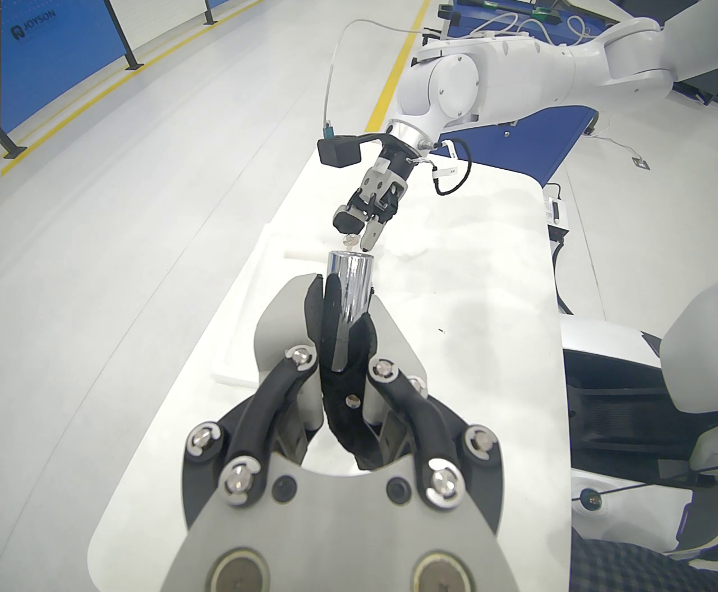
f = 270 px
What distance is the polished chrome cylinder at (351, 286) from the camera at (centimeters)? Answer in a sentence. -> In this image, the depth of the polished chrome cylinder at (351, 286) is roughly 11.8 centimetres.
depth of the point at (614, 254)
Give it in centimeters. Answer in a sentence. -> The distance between the lens and the point at (614, 254) is 135.9 centimetres.
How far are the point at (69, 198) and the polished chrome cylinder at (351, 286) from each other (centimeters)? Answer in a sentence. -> The polished chrome cylinder at (351, 286) lies at a distance from the point at (69, 198) of about 225.8 centimetres.
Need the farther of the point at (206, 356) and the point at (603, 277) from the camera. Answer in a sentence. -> Looking at the point at (206, 356) and the point at (603, 277), the one further back is the point at (603, 277).
